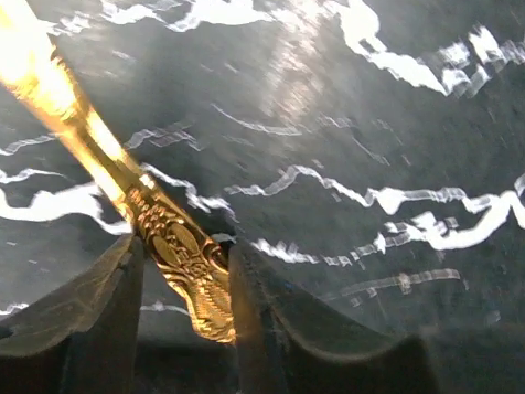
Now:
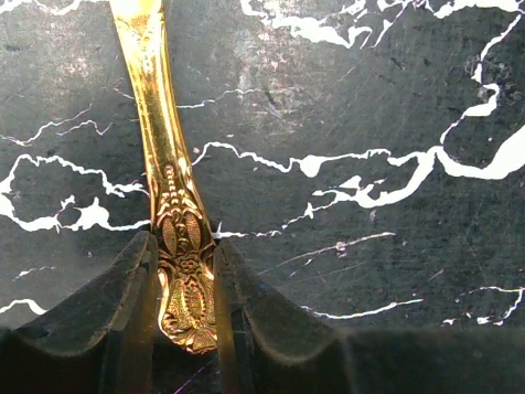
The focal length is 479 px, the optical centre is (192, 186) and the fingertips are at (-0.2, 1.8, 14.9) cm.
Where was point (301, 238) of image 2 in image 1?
[370, 271]
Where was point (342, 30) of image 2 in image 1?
[440, 75]
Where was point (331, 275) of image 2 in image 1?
[392, 309]
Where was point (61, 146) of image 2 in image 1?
[155, 156]
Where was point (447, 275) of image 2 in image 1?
[502, 321]
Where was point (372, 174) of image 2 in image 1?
[445, 213]
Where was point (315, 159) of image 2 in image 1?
[394, 194]
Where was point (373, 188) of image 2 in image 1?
[444, 227]
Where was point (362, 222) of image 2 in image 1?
[430, 262]
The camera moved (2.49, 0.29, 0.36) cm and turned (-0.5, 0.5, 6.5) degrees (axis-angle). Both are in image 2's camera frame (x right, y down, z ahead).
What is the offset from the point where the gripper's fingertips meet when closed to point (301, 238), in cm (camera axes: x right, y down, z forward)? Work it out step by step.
Match in image 1: (370, 271)
Lens distortion: small
Without the rotation = (370, 271) rotated by (0.5, -0.5, -6.5) degrees = (373, 246)
Shift in x = 373 - 301 = 72 px
Pixels from centre = 373 - 192 = 181 px
Depth = (focal length · move right - pixels from centre · move ahead) / shift = (479 · 2.49 - 181 · 0.36) / 72 = (1192.71 - 65.16) / 72 = 1127.55 / 72 = 15.7 cm
Right of the camera = (x - centre x) · depth / focal length = (301 - 192) · 15.7 / 479 = 3.6 cm
Down from the camera = (y - centre y) · depth / focal length = (238 - 186) · 15.7 / 479 = 1.7 cm
Offset = (right, down, depth) - fingertips = (3.6, 1.7, 15.7) - (-0.2, 1.8, 14.9) = (3.8, -0.1, 0.8) cm
Would the fingertips close on that exact spot? maybe
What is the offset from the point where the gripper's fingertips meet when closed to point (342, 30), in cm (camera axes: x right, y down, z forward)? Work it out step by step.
Match in image 1: (440, 75)
Lens distortion: small
Without the rotation = (440, 75) rotated by (0.5, -0.5, -6.5) degrees = (421, 44)
Shift in x = 421 - 342 = 79 px
Pixels from centre = 421 - 192 = 229 px
Depth = (focal length · move right - pixels from centre · move ahead) / shift = (479 · 2.49 - 229 · 0.36) / 79 = (1192.71 - 82.44) / 79 = 1110.27 / 79 = 14.1 cm
Right of the camera = (x - centre x) · depth / focal length = (342 - 192) · 14.1 / 479 = 4.4 cm
Down from the camera = (y - centre y) · depth / focal length = (30 - 186) · 14.1 / 479 = -4.6 cm
Offset = (right, down, depth) - fingertips = (4.4, -4.6, 14.1) - (-0.2, 1.8, 14.9) = (4.6, -6.4, -0.8) cm
Would the fingertips close on that exact spot? no
